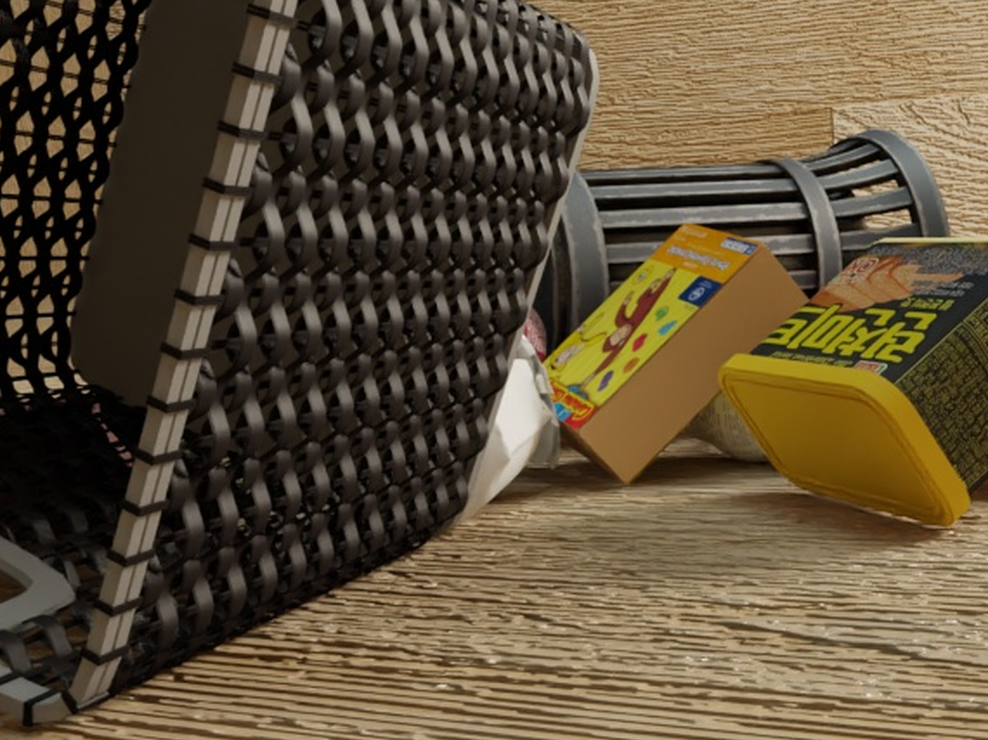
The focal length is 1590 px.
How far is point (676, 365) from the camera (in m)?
0.78
